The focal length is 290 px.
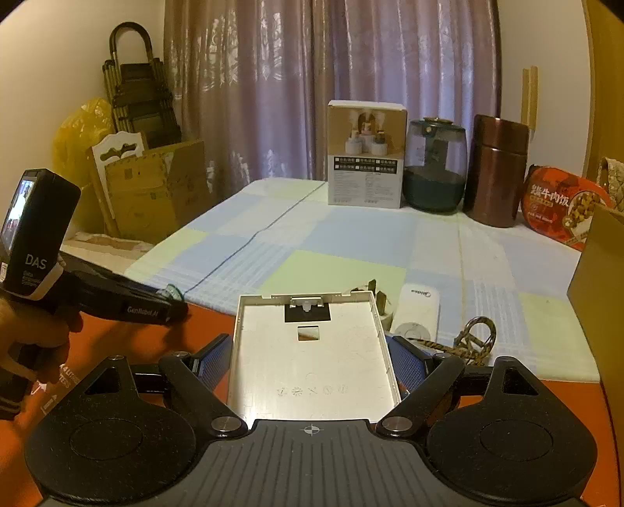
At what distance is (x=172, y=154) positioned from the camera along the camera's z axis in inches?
35.93

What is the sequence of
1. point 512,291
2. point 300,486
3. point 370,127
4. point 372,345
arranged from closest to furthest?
point 300,486, point 372,345, point 512,291, point 370,127

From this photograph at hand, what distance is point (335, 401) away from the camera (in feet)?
0.400

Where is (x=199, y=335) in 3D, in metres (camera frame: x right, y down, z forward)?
(-0.105, 0.062, 0.259)

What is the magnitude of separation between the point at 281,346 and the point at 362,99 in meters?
1.364

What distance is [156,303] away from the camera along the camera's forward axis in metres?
0.216

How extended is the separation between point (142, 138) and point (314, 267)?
4.549 ft

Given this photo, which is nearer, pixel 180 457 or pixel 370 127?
pixel 180 457

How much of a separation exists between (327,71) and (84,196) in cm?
130.6

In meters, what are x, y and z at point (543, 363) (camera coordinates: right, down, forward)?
(0.216, 0.087, 0.199)

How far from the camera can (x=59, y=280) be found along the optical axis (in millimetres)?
148

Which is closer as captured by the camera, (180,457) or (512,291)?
(180,457)

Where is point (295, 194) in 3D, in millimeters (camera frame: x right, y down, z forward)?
(-32, -153, 573)

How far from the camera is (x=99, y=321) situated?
27.1cm

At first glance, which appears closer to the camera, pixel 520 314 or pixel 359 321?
pixel 359 321

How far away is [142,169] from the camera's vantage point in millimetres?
937

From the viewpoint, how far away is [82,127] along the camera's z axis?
3.090 feet

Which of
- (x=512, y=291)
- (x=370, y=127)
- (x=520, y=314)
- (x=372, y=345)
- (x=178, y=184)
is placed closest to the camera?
(x=372, y=345)

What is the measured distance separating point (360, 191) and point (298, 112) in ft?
3.512

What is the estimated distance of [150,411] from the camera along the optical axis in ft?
0.184

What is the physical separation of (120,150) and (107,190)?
9.23 inches

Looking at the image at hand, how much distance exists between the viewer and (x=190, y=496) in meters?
0.035

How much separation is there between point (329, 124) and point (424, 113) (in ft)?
3.146
